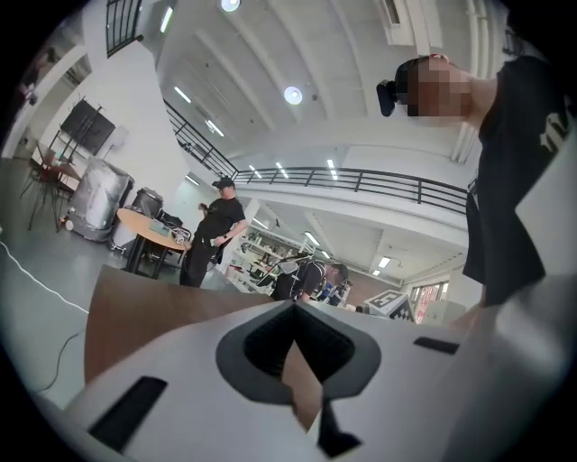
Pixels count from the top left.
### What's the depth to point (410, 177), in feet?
Roughly 7.1 feet.

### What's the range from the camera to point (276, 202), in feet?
Roughly 11.0 feet from the viewpoint.

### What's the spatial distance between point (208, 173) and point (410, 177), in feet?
Estimated: 19.9 feet.

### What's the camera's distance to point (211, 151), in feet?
Around 14.4 feet.

